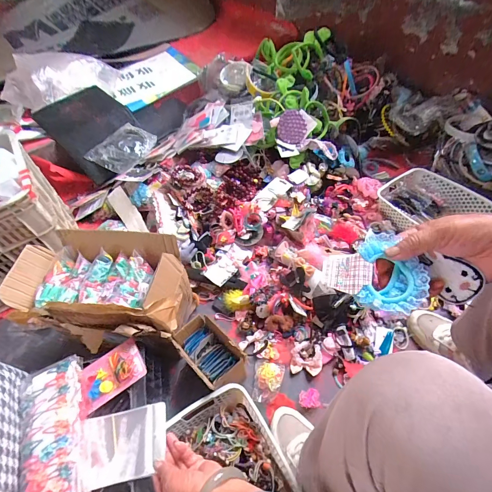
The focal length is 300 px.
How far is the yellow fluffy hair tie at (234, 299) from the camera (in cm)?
76.6
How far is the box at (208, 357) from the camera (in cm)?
65.1
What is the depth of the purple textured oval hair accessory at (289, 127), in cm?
94.2
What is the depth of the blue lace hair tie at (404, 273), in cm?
31.2
